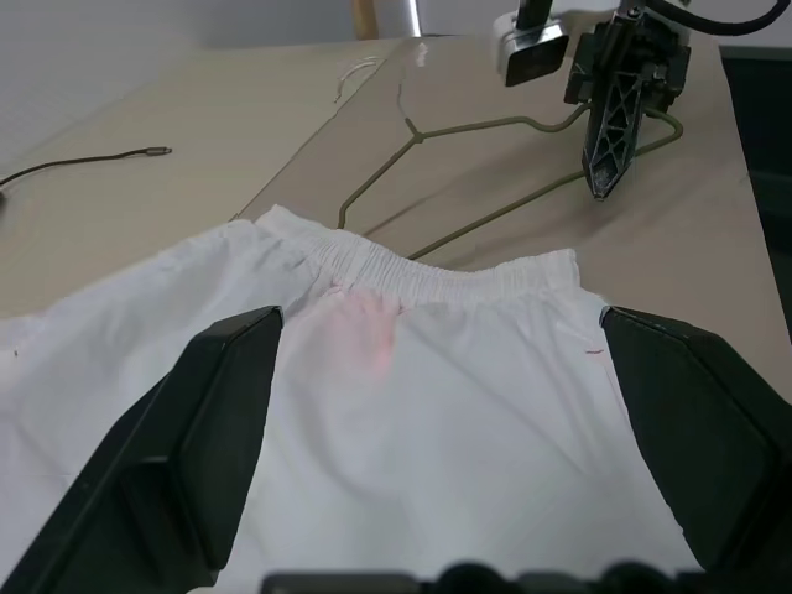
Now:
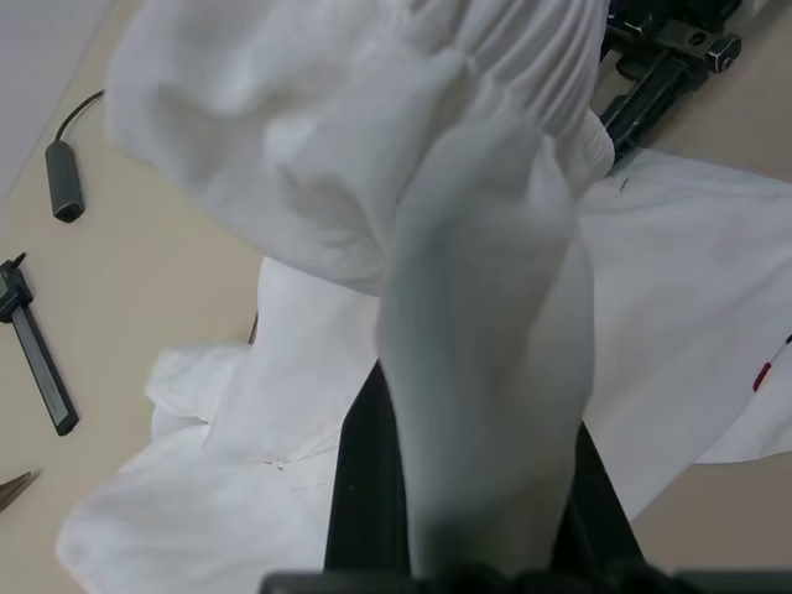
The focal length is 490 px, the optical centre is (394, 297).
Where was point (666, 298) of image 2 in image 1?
[419, 478]
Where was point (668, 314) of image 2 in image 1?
[416, 496]
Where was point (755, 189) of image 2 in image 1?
[530, 394]
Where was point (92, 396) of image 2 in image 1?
out of view
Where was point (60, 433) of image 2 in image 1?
out of view
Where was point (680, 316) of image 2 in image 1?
[425, 499]
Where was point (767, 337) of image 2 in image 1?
[494, 542]
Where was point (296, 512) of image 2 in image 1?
out of view
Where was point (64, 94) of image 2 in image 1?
[32, 159]
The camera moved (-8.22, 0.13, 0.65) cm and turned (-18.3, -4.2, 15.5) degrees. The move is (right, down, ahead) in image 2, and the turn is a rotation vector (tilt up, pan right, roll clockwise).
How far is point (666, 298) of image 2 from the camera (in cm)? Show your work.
Match in image 1: (419, 478)
Lens distortion: small
Corrected for the turn = (419, 478) rotated by (18.3, 4.2, -15.5) degrees = (477, 299)
Shift in x = 477 - 666 = -189 px
Pixels from centre = 477 - 394 = 83 px
Depth = (focal length * move right - pixels from centre * move ahead) / shift = (490 * (-8.22) - 83 * 0.65) / (-189) = (-4027.8 - 53.95) / (-189) = -4081.75 / (-189) = 21.6 cm
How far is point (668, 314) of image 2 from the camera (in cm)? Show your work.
Match in image 1: (416, 496)
Lens distortion: small
Corrected for the turn = (416, 496) rotated by (18.3, 4.2, -15.5) degrees = (478, 316)
Shift in x = 478 - 668 = -190 px
Pixels from centre = 478 - 394 = 84 px
Depth = (focal length * move right - pixels from centre * move ahead) / shift = (490 * (-8.22) - 84 * 0.65) / (-190) = (-4027.8 - 54.6) / (-190) = -4082.4 / (-190) = 21.5 cm
